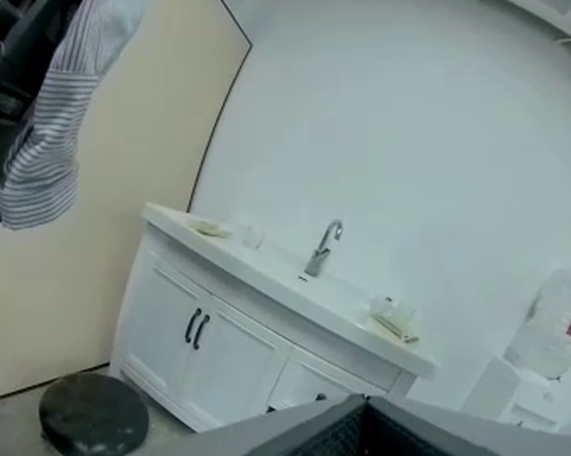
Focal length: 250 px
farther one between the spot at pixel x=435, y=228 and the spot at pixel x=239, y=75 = spot at pixel x=239, y=75
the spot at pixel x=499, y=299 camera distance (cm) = 80.3
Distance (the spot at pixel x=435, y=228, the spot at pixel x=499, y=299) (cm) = 43.5
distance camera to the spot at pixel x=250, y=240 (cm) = 118.8
